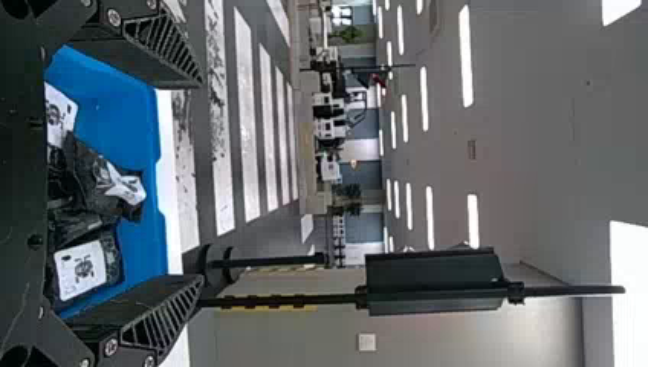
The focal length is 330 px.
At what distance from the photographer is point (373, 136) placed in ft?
41.320

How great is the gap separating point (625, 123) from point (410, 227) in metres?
6.529

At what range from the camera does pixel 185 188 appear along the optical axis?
7.302 feet

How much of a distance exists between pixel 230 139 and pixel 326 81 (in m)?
7.054

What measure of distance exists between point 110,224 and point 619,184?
2.565 meters

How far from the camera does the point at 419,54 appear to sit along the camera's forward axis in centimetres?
687.6

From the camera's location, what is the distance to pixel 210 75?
2.697 meters

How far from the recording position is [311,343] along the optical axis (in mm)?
2492

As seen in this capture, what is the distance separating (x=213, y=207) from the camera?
2.658 metres

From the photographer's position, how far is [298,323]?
8.178 feet

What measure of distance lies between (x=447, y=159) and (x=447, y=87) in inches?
45.71

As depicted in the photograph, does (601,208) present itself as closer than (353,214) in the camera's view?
Yes

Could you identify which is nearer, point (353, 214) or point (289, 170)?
point (289, 170)

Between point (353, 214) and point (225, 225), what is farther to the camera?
point (353, 214)

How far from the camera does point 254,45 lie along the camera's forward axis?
158.03 inches

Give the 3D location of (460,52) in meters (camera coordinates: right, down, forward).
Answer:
(1.927, -1.833, 4.646)

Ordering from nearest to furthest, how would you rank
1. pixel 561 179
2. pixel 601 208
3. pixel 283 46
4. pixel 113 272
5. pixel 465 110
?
1. pixel 113 272
2. pixel 601 208
3. pixel 561 179
4. pixel 465 110
5. pixel 283 46

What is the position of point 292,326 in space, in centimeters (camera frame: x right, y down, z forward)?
(-24.0, 109.3, 249.6)

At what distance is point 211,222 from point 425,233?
205.19 inches

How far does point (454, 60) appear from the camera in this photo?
4906mm

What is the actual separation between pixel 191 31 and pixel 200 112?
58.6cm

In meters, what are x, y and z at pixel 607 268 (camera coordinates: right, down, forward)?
(1.807, 0.550, 2.091)

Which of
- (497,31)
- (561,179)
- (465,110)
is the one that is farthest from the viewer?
(465,110)
